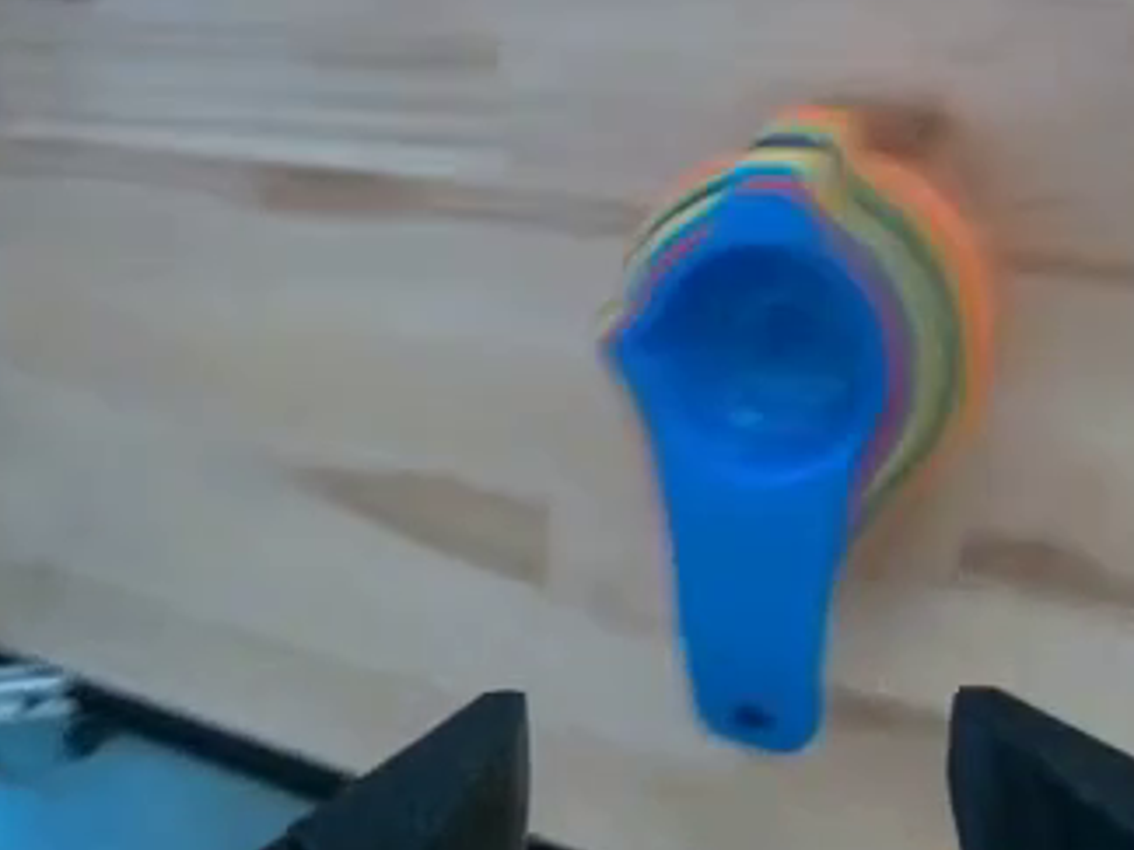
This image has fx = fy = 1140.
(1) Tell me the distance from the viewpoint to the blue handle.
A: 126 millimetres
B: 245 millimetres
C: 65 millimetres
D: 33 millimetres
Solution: B
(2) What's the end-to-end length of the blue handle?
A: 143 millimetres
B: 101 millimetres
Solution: B
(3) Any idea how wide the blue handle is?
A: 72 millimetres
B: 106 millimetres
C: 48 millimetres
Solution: C
